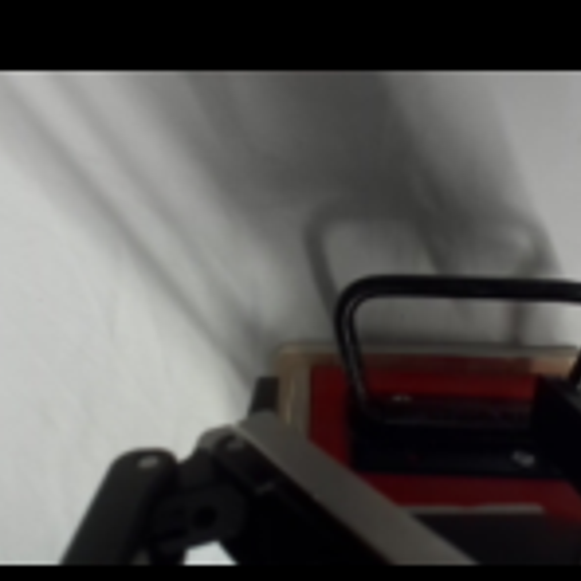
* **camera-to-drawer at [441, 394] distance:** 8 in.
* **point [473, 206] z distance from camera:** 8 in.
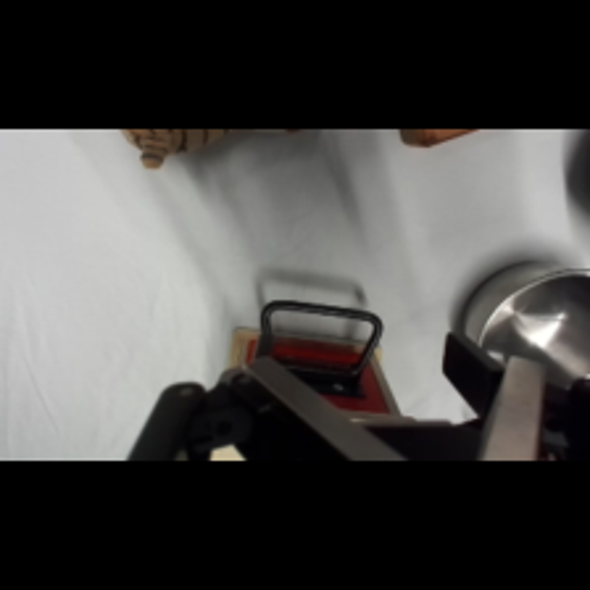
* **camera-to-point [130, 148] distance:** 10 in.
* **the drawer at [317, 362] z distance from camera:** 12 in.
